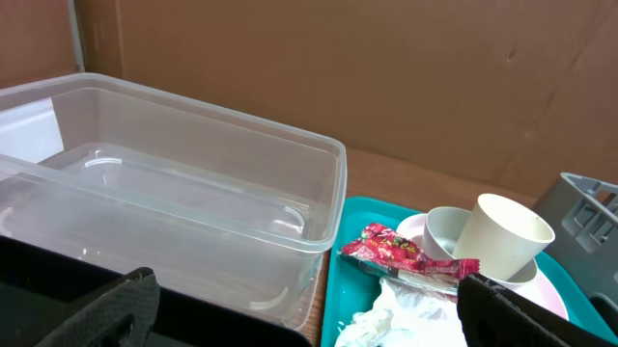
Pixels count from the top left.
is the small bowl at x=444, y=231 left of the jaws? no
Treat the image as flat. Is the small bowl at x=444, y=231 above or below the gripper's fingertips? above
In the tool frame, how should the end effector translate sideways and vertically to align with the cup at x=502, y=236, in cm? 18.6 cm to the right, 11.4 cm down
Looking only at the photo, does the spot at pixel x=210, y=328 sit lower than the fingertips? yes
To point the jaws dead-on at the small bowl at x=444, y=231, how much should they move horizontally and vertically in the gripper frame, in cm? 17.3 cm to the right, 17.1 cm down
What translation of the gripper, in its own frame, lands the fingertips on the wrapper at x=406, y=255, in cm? 9.9 cm to the right, 14.5 cm down, 18.2 cm forward
